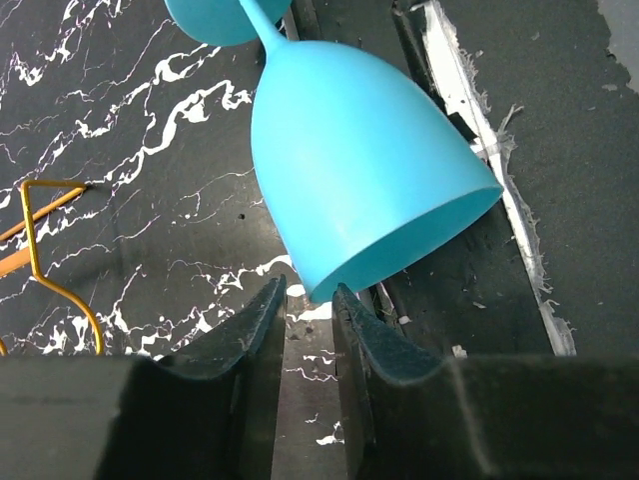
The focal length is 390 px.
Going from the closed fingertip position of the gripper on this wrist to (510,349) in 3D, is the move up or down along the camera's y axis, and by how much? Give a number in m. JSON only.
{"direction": "down", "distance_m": 0.027}

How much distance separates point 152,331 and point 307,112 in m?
0.203

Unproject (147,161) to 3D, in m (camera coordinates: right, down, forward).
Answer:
(-0.119, -0.059, 0.283)

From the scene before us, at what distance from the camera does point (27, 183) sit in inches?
10.64

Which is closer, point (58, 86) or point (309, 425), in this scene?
point (309, 425)

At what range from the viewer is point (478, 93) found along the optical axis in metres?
0.176

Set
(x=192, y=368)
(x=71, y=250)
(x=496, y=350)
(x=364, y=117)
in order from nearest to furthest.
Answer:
(x=192, y=368) < (x=364, y=117) < (x=496, y=350) < (x=71, y=250)

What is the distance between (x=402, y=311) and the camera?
19.0cm

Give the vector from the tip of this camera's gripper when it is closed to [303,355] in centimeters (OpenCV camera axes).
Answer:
(-0.3, 4.2, 6.4)

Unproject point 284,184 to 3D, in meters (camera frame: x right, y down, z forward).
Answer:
(-0.010, -0.021, 0.143)

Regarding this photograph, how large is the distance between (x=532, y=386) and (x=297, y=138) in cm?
11.9

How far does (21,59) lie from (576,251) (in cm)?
48.5

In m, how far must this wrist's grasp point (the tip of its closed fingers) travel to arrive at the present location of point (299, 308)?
0.069

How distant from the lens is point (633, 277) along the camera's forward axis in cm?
14.6

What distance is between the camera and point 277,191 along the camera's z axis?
0.481ft

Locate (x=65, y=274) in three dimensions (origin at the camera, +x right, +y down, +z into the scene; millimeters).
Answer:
(-206, 27, 325)

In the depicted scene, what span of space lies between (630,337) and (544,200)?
60 millimetres

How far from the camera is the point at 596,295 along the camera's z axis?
15.1 centimetres

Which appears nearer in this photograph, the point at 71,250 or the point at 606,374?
the point at 606,374

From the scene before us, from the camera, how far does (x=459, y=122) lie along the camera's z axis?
180mm

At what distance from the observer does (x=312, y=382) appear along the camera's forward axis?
0.210m

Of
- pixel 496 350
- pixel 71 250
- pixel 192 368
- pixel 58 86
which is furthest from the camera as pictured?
pixel 58 86

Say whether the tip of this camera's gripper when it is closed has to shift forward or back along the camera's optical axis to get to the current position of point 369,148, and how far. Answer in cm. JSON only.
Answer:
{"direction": "back", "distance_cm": 2.6}

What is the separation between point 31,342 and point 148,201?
0.622 feet

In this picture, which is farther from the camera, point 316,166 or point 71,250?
point 71,250

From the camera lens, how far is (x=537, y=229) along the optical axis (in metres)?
0.162

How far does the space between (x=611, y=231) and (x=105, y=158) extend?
32.6 cm
